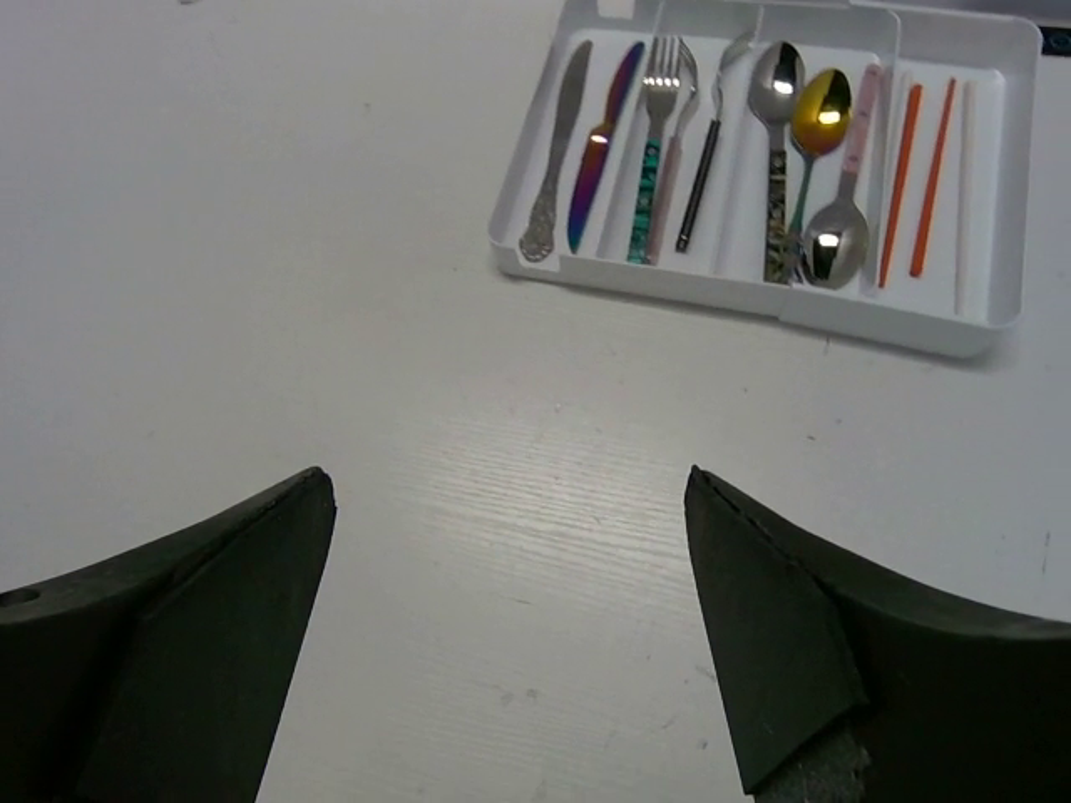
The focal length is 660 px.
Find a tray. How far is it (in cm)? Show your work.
Location: (949, 310)
Edge pixels: (521, 135), (1027, 191)
Apparent span = √((1027 - 521)² + (191 - 135)²) = 509 px
Real span ≈ 36.0 cm
Distance = focal length × real span / apparent span = 660 × 36.0 / 509 = 46.7 cm
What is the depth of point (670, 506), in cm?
41.4
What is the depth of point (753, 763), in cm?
10.3
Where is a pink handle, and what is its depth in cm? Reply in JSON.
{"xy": [872, 79], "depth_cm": 50.4}
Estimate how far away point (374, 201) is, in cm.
53.1
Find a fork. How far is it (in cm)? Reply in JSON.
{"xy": [663, 66], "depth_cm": 53.4}
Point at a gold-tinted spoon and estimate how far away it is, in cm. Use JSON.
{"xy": [824, 109], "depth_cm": 47.9}
